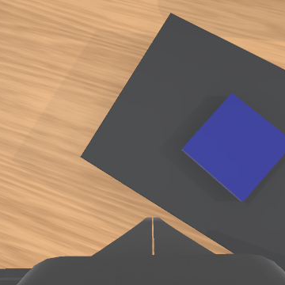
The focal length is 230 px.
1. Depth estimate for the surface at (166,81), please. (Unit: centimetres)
21
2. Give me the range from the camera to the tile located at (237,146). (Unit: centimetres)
18
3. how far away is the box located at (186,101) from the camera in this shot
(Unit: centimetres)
20
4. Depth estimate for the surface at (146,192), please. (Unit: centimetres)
19
